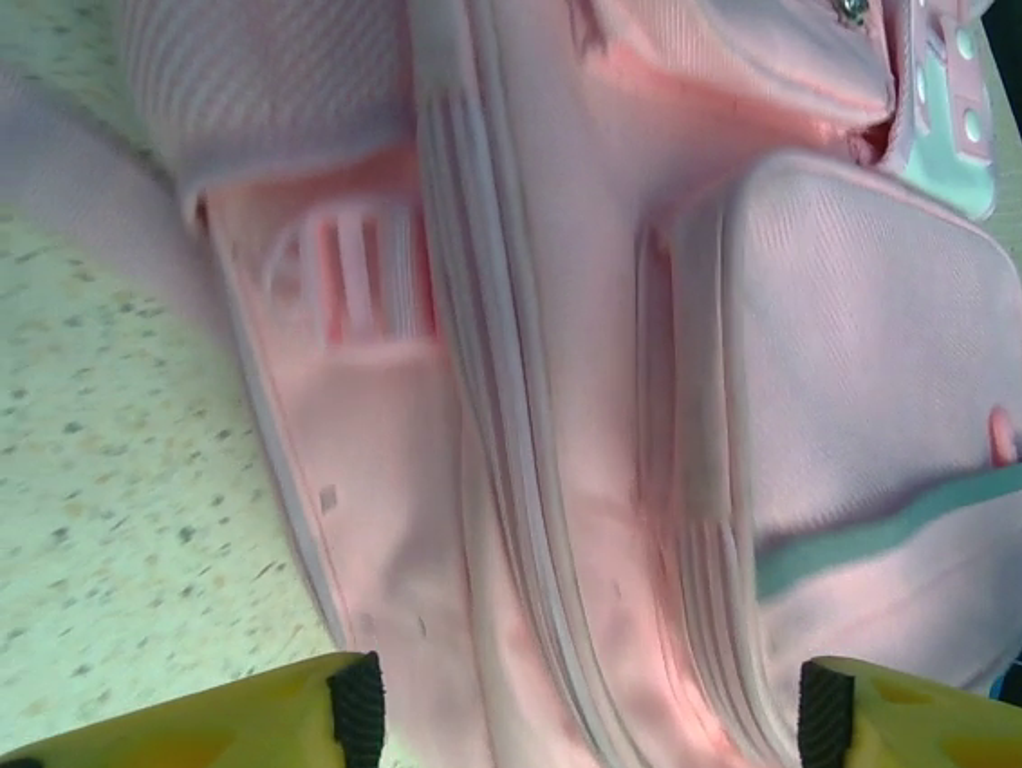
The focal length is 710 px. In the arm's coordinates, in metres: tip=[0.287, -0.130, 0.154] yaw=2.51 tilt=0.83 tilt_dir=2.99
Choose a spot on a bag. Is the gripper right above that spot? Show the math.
Bag: at (627, 315)
Going straight down, the gripper lands at: (235, 509)
Offset right in the image ≈ 0.044 m
Offset up in the image ≈ 0.052 m
Image right, in the arm's axes = (cos(yaw), sin(yaw)) = (cos(2.51), sin(2.51)) = (-0.807, 0.590)
Image up, in the arm's axes = (-sin(yaw), cos(yaw)) = (-0.590, -0.807)
Move = offset right · image right + offset up · image up = 0.044 · (-0.807, 0.590) + 0.052 · (-0.590, -0.807) = (-0.066, -0.016) m
Target = tip + move = (0.287, -0.130) + (-0.066, -0.016) = (0.221, -0.146) m
Distance to move = √((-0.066)² + (-0.016)²) = 0.068 m
Lined up (within 0.02 m)? 0.068 ≥ 0.02, so no
